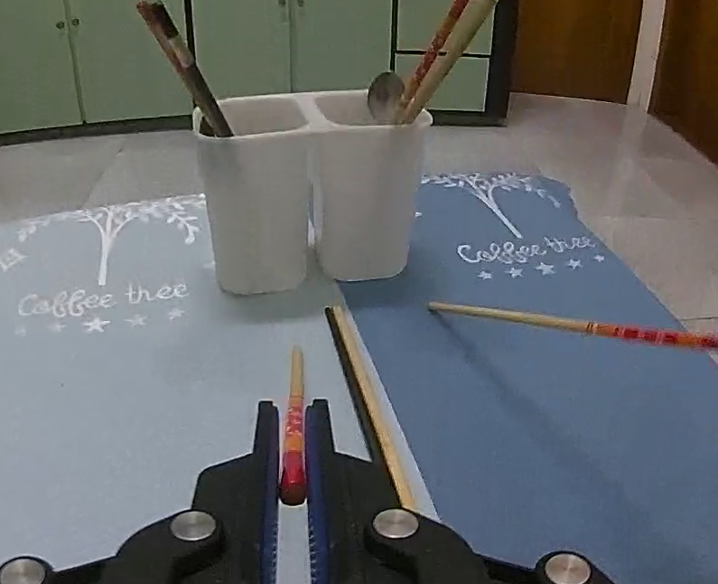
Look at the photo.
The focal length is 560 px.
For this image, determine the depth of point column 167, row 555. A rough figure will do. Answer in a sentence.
In this image, the depth of point column 167, row 555 is roughly 7 cm.
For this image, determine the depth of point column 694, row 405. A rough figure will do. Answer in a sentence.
In this image, the depth of point column 694, row 405 is roughly 32 cm.
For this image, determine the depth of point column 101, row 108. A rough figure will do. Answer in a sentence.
In this image, the depth of point column 101, row 108 is roughly 189 cm.
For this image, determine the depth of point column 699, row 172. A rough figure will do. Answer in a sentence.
In this image, the depth of point column 699, row 172 is roughly 197 cm.
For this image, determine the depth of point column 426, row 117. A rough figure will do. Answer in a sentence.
In this image, the depth of point column 426, row 117 is roughly 35 cm.
